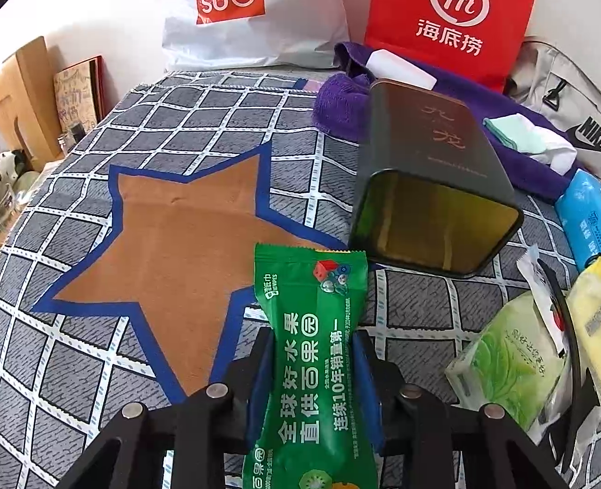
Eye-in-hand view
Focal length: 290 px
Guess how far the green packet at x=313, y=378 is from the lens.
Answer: 105 millimetres
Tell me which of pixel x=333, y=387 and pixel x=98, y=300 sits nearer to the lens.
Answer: pixel x=333, y=387
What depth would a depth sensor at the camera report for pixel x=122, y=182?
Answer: 175 millimetres
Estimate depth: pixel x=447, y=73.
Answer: 310 millimetres
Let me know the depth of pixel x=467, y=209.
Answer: 110 millimetres
